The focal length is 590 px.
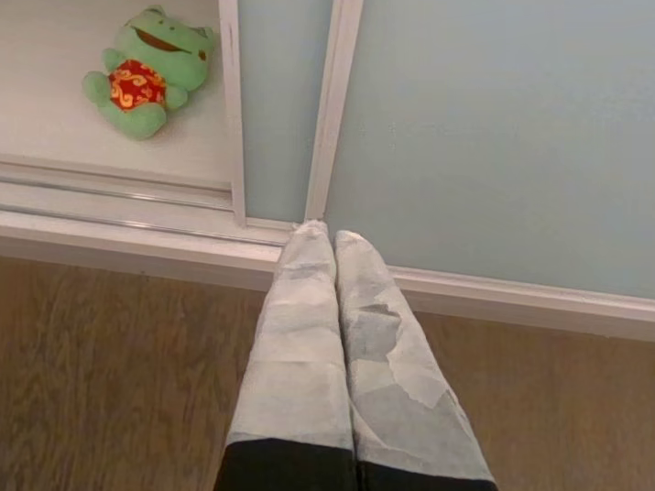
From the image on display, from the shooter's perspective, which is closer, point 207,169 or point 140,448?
point 140,448

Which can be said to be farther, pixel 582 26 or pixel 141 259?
pixel 141 259

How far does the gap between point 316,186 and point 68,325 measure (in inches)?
14.61

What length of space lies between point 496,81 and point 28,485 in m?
0.615

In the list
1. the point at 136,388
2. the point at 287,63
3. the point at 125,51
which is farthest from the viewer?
the point at 125,51

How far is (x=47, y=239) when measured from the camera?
2.305ft

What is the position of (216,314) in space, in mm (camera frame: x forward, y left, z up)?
(733, 142, -88)

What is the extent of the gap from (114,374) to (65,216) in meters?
0.202

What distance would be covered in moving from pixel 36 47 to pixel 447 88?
62.5cm

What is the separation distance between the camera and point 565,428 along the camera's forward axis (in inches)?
28.53

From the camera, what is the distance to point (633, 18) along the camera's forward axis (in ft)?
1.345

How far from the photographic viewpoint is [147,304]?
0.729 meters

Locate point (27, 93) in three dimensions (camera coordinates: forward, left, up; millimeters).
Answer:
(767, 404, 203)

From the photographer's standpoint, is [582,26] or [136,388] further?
[136,388]

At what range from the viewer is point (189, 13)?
2.855 feet

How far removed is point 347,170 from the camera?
55.0 centimetres

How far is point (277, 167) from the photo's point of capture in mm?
617

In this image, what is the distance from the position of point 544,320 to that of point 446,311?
0.121m

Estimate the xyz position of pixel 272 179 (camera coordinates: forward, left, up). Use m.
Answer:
(0.633, 0.061, 0.070)

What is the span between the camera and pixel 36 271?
0.732m

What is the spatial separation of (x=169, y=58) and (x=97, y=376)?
400 millimetres

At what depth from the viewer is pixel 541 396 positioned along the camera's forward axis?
0.739 meters

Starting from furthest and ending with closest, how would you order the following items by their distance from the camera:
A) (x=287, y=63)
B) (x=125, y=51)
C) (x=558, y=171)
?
(x=125, y=51) → (x=558, y=171) → (x=287, y=63)
